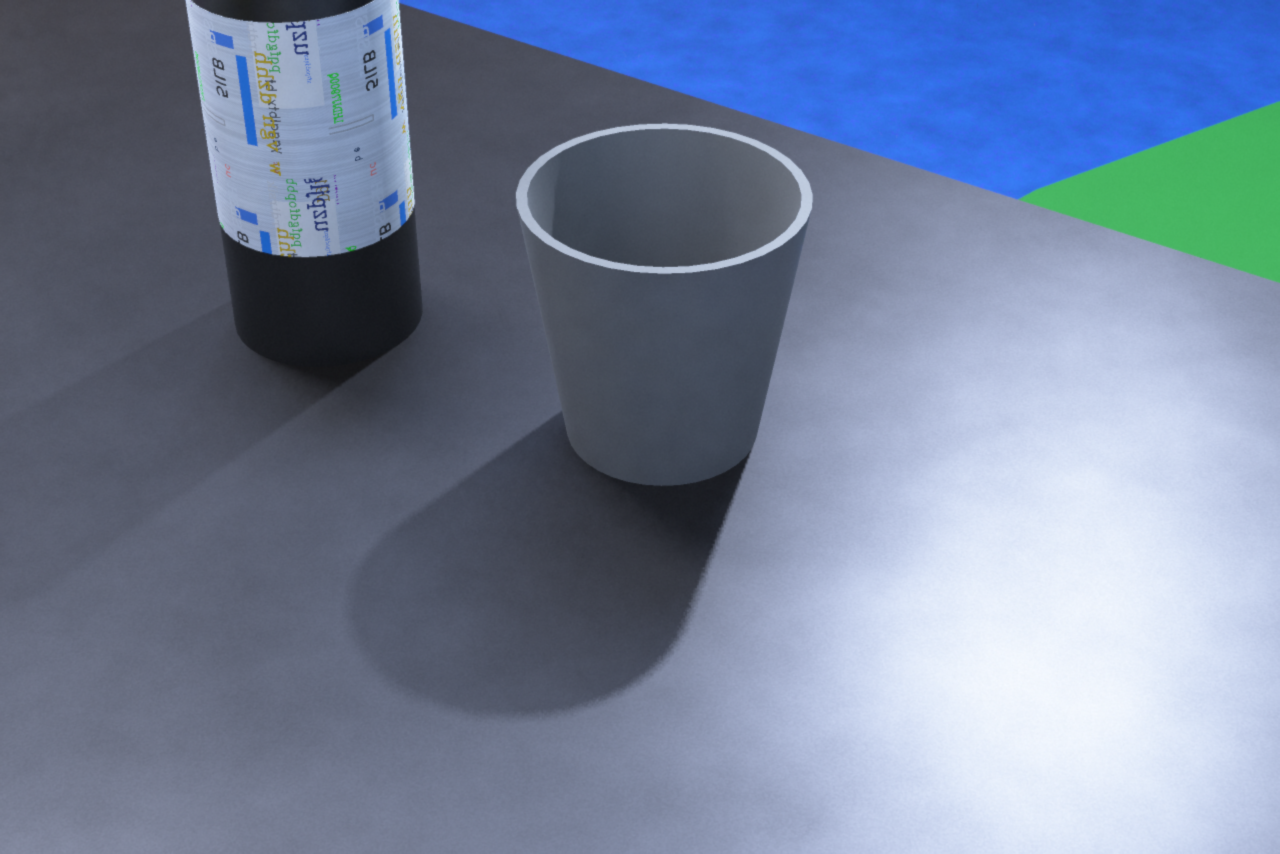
1. does the camera sit more than 90 centimetres from the cup @ (x=663, y=332)
(Y/N)
N
2. Let me know the depth of point (x=253, y=241). Roughly is fine.
58 centimetres
3. I want to know how far point (x=789, y=217) is from the camera. Roughly is fine.
54 centimetres
4. How far does the camera sit from point (x=680, y=407)? Roughly is fine.
53 centimetres
5. Which of the two, point (x=421, y=151) or point (x=274, y=300), is further from the camera?
point (x=421, y=151)
6. How far back from the lens is point (x=259, y=88)? Roughly is fine.
54 centimetres
7. From where this photo was taken, how far away is point (x=1121, y=155)? Roughly is fine.
221 centimetres
